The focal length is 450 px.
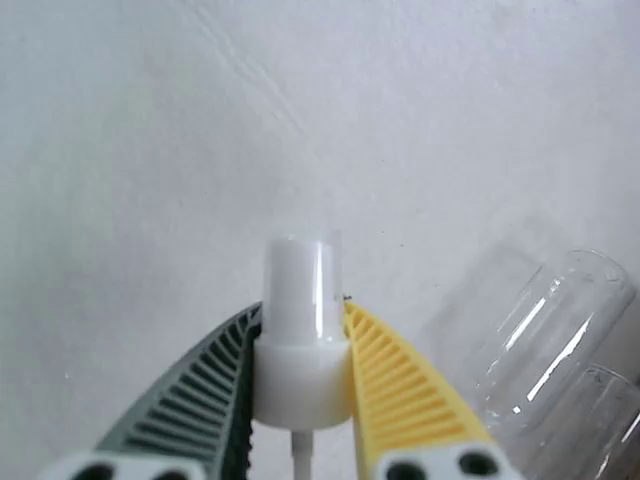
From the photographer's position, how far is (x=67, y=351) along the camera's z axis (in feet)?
0.692

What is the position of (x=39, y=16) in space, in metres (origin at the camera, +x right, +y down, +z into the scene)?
(-0.155, -0.125, 0.248)

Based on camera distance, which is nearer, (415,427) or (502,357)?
(415,427)

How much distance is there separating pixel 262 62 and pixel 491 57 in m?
0.137

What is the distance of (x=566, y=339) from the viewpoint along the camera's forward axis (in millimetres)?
236

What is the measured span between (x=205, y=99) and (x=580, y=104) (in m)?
0.220

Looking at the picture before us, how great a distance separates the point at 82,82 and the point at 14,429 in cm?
17.4

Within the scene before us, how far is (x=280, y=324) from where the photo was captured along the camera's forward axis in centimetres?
11.2

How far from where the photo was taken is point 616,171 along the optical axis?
10.36 inches

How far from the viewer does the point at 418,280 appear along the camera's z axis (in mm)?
236

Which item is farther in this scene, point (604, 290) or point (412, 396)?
point (604, 290)

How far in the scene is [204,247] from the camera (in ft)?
0.749

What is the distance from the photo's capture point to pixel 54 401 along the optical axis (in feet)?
0.674

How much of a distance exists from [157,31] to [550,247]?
0.814 feet

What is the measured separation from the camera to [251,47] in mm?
257

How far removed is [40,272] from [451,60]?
0.821ft

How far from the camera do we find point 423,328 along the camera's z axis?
0.230 m

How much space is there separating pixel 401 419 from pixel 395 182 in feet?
0.569

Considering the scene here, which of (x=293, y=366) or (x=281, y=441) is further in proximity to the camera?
(x=281, y=441)

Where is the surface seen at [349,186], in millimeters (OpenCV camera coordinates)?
(15, -30, 244)

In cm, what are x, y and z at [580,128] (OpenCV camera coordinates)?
(15.3, -6.7, 26.7)
